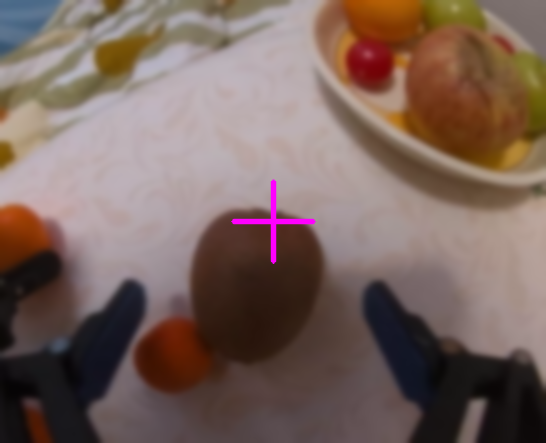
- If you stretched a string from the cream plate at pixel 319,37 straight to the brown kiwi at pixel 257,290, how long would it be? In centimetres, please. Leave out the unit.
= 15.5
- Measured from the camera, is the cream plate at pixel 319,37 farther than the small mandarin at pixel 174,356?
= Yep
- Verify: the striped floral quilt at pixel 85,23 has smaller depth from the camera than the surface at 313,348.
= Nope
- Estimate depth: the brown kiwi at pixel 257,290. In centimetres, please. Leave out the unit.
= 10.0
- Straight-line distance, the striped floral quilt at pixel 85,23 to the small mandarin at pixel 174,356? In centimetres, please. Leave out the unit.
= 98.2
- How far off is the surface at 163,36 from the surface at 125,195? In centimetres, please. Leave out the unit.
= 40.1
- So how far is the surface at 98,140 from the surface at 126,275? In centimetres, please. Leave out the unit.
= 11.0
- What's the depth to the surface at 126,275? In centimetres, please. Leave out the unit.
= 14.6
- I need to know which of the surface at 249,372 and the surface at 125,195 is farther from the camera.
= surface at 125,195
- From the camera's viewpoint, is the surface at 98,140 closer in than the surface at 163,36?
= Yep
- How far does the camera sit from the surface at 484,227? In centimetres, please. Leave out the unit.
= 13.3
